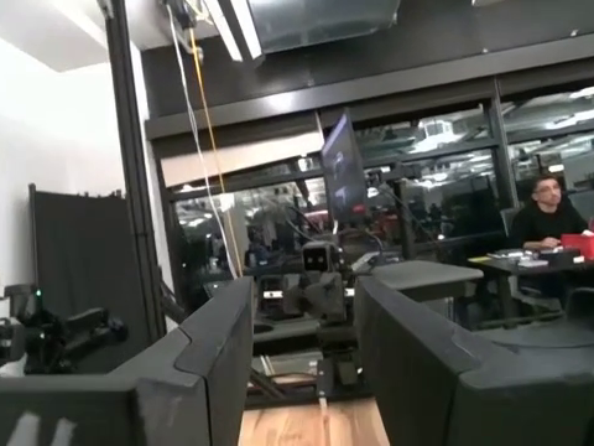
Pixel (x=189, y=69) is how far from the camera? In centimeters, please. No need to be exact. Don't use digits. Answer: three hundred seventy centimetres
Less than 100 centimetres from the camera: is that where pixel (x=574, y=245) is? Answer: no
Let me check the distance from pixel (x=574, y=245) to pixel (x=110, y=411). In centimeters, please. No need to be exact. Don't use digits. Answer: two hundred eighty-one centimetres
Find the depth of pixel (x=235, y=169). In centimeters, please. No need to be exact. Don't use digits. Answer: three hundred seventy-six centimetres
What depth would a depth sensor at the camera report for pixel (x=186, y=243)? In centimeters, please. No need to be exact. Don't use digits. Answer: three hundred eighty-four centimetres
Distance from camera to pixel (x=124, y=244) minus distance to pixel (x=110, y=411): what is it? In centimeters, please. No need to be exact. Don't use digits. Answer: three hundred forty-seven centimetres
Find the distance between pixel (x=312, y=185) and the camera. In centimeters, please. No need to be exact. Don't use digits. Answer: three hundred seventy-three centimetres
